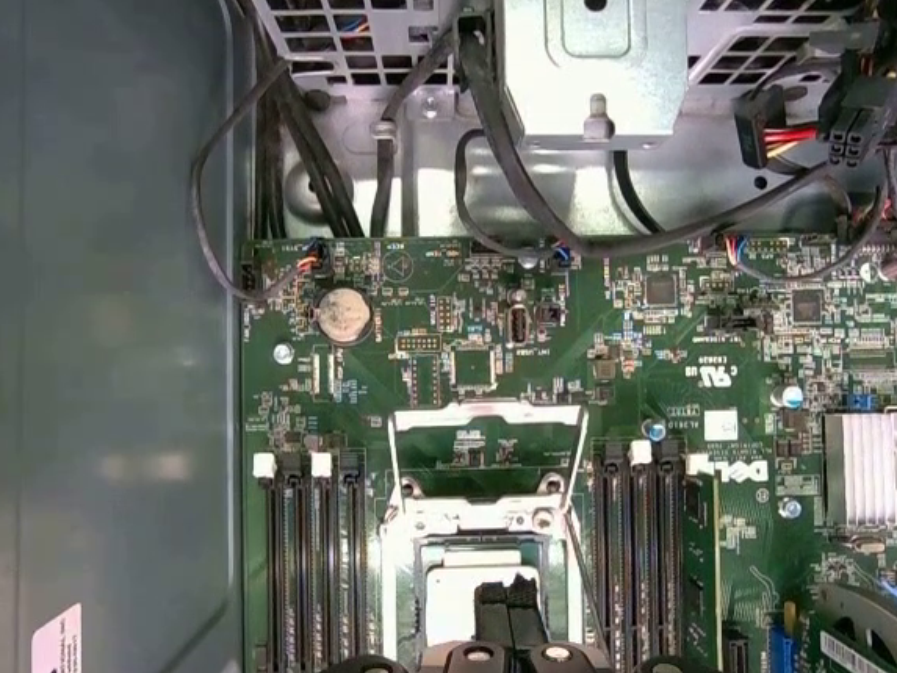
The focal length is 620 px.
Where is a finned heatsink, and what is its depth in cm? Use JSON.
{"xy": [891, 462], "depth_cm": 23.0}
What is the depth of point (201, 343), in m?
0.21
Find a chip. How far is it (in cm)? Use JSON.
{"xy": [808, 302], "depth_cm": 24.2}
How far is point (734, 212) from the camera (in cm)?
23.0
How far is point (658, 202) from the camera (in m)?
0.26
